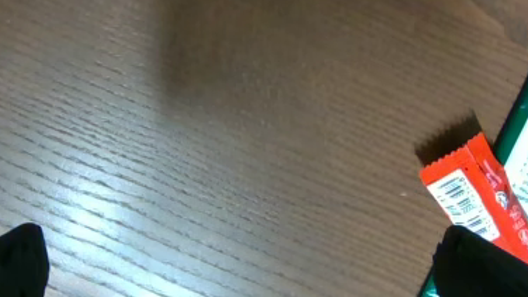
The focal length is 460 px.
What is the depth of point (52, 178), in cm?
19.6
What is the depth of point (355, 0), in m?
0.197
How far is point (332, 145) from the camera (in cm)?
20.2
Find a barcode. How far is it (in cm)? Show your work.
Location: (454, 193)
Edge pixels: (450, 220), (480, 199)
Span in the image = √((480 - 450)² + (220 - 199)²) = 37 px
True span ≈ 1.5 cm
Distance from the camera = focal length · true span / span in the image = 460 · 1.5 / 37 = 18.6 cm
